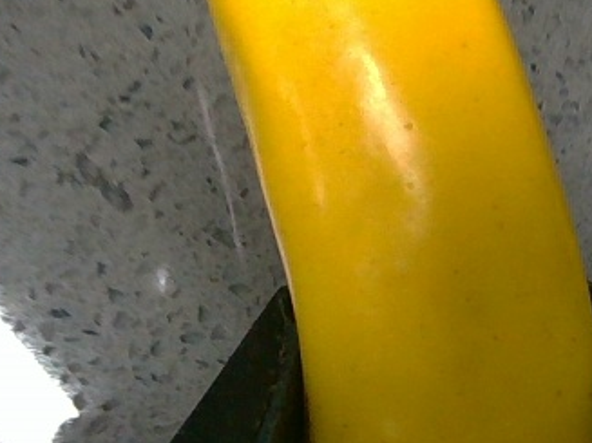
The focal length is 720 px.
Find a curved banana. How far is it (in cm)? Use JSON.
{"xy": [460, 438], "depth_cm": 7.0}
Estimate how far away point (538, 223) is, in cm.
7.7
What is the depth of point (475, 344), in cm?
7.2
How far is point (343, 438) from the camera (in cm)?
7.5
